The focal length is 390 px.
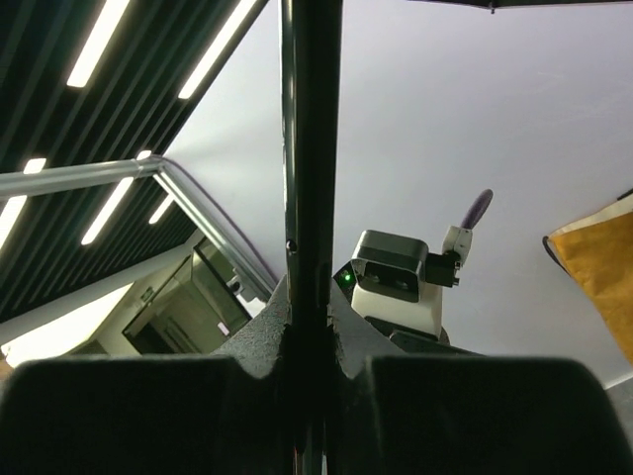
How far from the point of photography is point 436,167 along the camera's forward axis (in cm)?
71.8

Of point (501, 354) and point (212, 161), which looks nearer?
point (501, 354)

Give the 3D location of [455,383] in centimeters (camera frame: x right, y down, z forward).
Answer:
(1.2, 1.2, 3.3)

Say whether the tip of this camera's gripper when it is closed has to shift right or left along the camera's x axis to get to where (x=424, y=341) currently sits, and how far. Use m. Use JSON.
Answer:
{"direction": "right", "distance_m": 0.070}

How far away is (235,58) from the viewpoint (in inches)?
31.34

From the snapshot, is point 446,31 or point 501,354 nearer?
point 446,31

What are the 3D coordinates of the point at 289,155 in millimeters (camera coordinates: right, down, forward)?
(-5, -17, 80)

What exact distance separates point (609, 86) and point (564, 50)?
3.50 inches

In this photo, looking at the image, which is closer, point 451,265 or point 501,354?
point 451,265

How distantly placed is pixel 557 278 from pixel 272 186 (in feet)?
1.916

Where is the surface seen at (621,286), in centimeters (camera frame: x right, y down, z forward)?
(40.5, 6.3, 50.6)

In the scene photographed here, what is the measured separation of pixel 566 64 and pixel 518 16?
0.108 metres

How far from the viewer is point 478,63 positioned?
64.8 centimetres

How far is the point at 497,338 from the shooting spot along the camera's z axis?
0.768m

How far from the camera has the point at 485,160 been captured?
68.6 centimetres

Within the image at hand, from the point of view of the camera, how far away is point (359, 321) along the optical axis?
99mm

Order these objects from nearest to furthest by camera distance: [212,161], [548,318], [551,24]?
1. [551,24]
2. [548,318]
3. [212,161]

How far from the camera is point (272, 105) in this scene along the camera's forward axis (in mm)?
796

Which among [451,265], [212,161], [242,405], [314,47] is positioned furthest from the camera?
[212,161]

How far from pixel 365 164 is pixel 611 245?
1.374 ft

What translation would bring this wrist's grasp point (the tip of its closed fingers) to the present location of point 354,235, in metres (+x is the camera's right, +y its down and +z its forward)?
(0.085, -0.026, 0.663)

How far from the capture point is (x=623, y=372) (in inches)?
26.61

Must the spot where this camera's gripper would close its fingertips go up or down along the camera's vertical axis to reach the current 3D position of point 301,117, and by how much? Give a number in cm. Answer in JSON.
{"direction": "up", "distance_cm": 4.1}

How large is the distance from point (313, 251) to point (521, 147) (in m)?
0.694

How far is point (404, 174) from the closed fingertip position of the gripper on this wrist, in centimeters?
63.3

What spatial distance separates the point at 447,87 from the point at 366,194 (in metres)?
0.242

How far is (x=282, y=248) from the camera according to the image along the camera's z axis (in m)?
0.882
